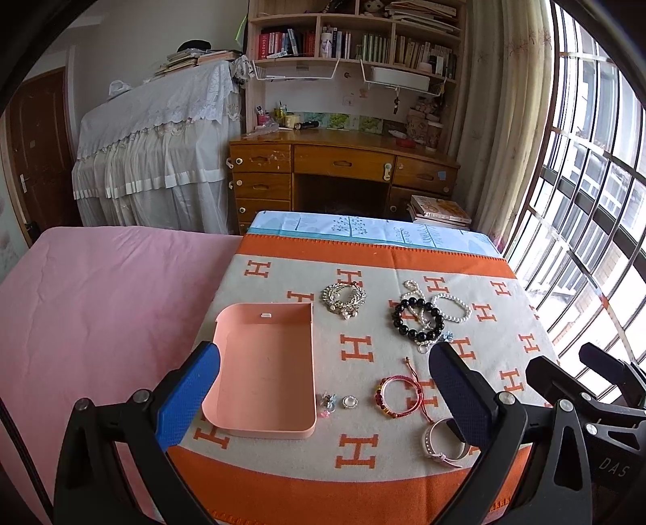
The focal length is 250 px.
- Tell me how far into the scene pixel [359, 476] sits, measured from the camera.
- Around 21 centimetres
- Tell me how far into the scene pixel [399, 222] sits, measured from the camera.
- Around 63 centimetres
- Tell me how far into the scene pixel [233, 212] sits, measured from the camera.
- Around 140 centimetres
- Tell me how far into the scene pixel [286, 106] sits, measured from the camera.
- Around 137 centimetres
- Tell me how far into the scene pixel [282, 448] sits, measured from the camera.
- Around 23 centimetres
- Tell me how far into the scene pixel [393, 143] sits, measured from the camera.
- Around 118 centimetres
